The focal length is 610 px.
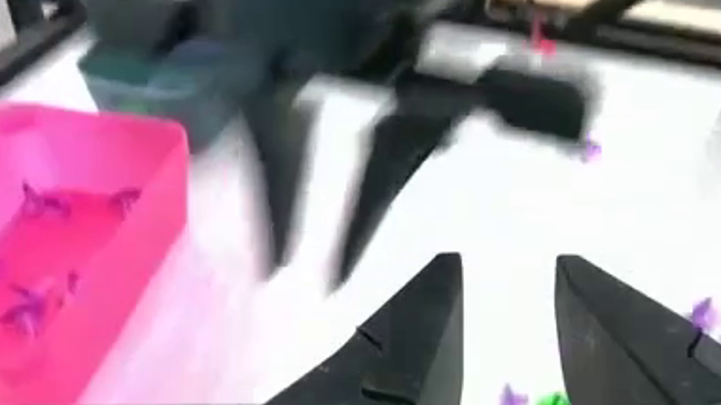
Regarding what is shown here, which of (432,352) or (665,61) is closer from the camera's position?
(432,352)

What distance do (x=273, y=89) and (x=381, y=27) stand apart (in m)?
0.07

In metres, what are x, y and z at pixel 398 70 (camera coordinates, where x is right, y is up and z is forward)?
(0.015, 0.049, 0.227)

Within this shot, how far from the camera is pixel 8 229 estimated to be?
17.20 inches

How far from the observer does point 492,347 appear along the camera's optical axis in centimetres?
37.4

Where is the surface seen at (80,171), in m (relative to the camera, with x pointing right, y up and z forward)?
(-0.189, 0.022, 0.454)

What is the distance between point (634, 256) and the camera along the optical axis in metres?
0.43

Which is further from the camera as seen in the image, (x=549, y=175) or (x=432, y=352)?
(x=549, y=175)

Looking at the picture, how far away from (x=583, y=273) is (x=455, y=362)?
25 mm

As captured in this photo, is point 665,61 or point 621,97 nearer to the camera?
point 621,97

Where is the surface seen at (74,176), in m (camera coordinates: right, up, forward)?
(-0.194, 0.019, 0.458)

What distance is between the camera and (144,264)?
392 millimetres

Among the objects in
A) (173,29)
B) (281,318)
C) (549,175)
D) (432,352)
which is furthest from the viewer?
(549,175)

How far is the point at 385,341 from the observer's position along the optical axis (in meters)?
0.07

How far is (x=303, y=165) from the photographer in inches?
10.38

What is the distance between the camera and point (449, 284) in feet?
0.30

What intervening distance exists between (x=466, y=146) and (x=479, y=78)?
1.038 ft

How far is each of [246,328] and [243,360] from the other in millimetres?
22

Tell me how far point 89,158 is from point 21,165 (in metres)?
0.04

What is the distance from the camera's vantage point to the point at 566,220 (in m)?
0.46

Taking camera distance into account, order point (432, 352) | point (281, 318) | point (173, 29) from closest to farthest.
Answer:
point (432, 352), point (173, 29), point (281, 318)

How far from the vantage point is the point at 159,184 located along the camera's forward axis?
1.257ft

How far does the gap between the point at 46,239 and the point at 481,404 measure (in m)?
0.30
